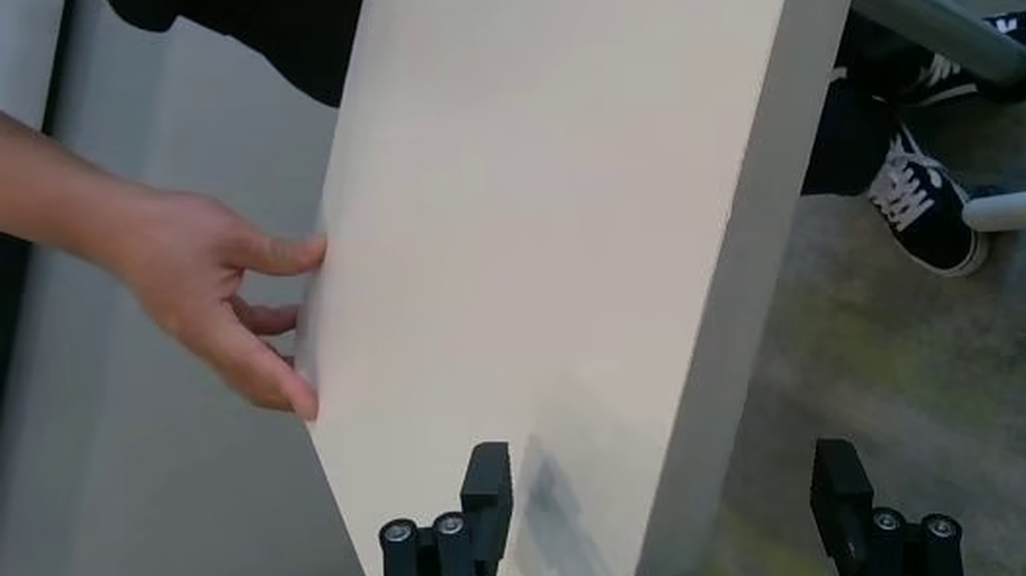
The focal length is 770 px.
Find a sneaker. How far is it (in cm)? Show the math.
Position in the image: (916, 193)
Endpoints: (886, 159), (972, 272)
Size in pixels = sqrt((972 - 886)**2 + (272 - 159)**2) = 142 px
True size ~ 17.4 cm
Distance = focal length * true size / size in pixels = 770 * 17.4 / 142 = 94.4 cm
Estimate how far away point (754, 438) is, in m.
1.203
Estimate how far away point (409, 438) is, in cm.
26.4
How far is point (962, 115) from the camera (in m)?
0.992
